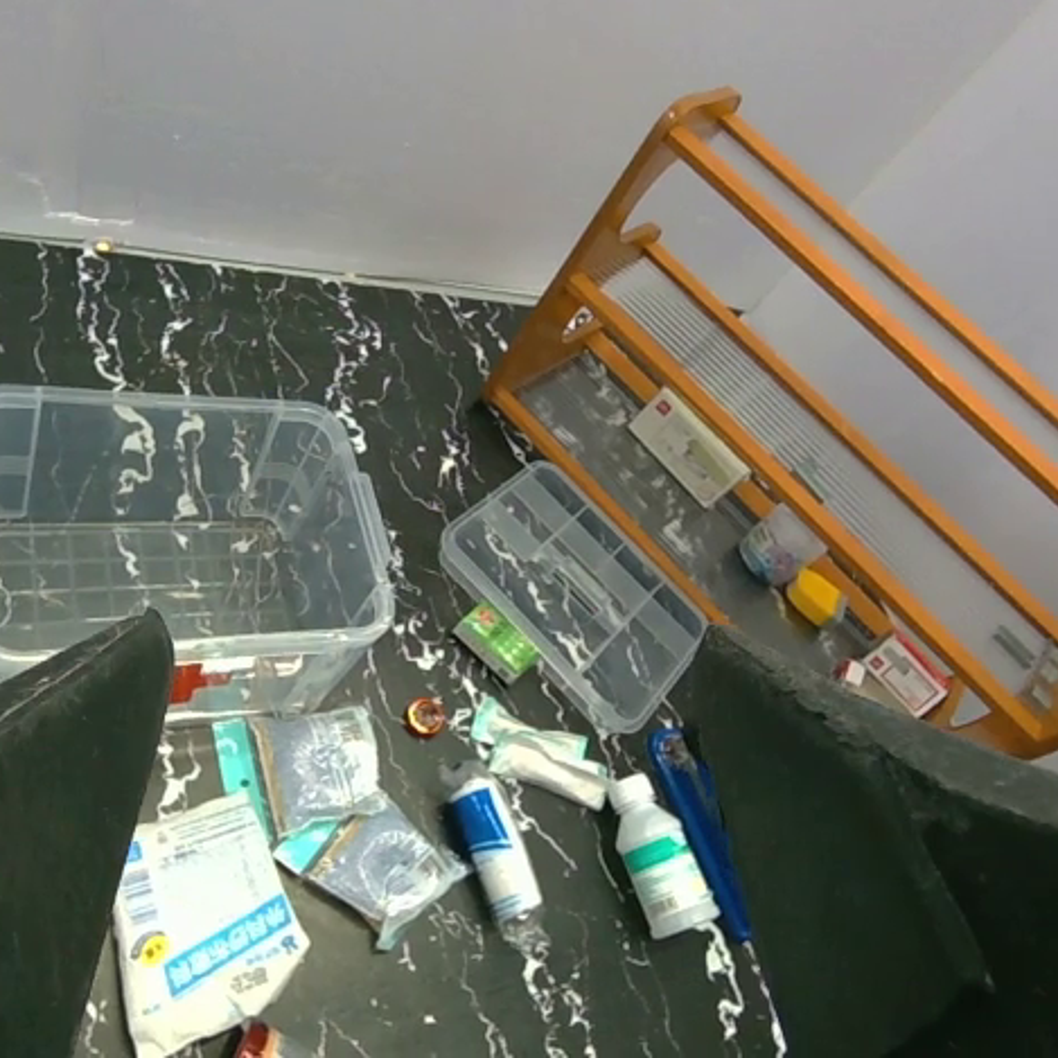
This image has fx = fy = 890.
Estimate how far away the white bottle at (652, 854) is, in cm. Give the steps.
True size ≈ 4.1 cm
Edges: (628, 865), (686, 841)
Size in the image = √((686 - 628)² + (865 - 841)²) = 63 px
Depth = focal length · true size / size in the image = 890 · 4.1 / 63 = 57.9 cm
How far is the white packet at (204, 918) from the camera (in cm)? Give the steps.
True size ≈ 8.8 cm
Edges: (118, 955), (280, 887)
Size in the image = √((280 - 118)² + (955 - 887)²) = 176 px
Depth = focal length · true size / size in the image = 890 · 8.8 / 176 = 44.5 cm
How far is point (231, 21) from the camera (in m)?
0.629
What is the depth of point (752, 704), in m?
0.119
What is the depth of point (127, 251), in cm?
73.3
